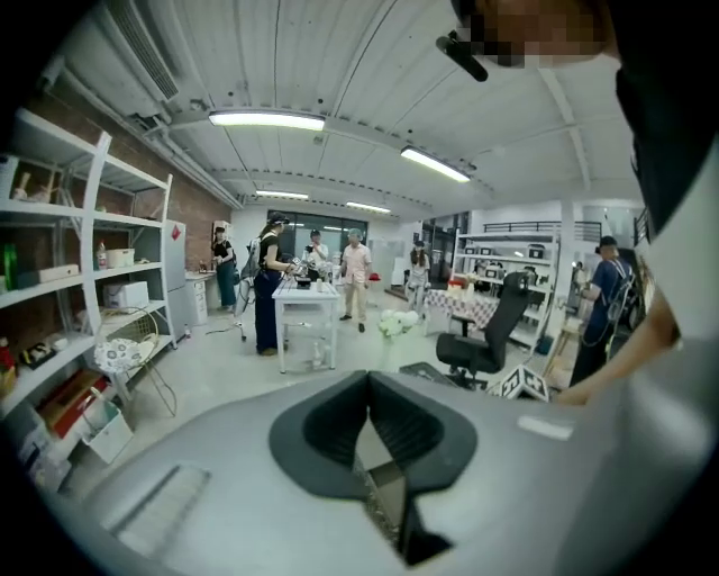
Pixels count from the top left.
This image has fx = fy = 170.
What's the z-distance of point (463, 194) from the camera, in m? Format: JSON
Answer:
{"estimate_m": 3.291}
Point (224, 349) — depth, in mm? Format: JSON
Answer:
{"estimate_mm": 1684}
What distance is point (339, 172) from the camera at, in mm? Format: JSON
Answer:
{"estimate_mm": 3116}
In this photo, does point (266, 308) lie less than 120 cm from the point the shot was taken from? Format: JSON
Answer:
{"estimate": false}
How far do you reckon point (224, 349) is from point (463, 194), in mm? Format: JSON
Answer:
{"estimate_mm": 5228}
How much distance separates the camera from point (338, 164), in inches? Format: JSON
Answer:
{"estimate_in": 110.2}
